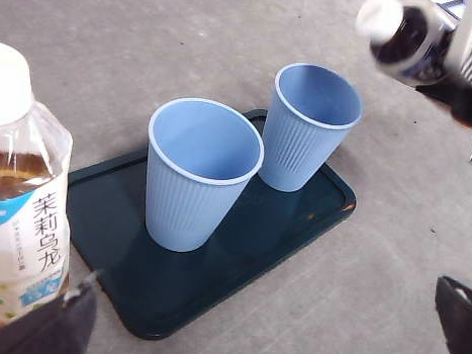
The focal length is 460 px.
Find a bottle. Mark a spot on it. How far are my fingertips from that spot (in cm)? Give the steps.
Where the fingertips would meet: pixel (271, 293), depth ≈ 12.3 cm
Bottle: pixel (408, 35), depth ≈ 30.4 cm
Ahead = object depth - fingertip depth = 30.4 - 12.3 = 18.1 cm
Right of the fingertips ≈ 9.2 cm
Down from the fingertips ≈ -12.7 cm
Distance = sqrt(ahead^2 + right^2 + down^2) = sqrt(18.1^2 + 9.2^2 + (-12.7)^2) = 23.9 cm
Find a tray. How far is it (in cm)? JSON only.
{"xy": [160, 288], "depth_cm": 35.4}
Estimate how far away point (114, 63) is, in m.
0.495
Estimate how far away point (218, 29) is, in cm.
59.8
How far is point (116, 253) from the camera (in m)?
0.360
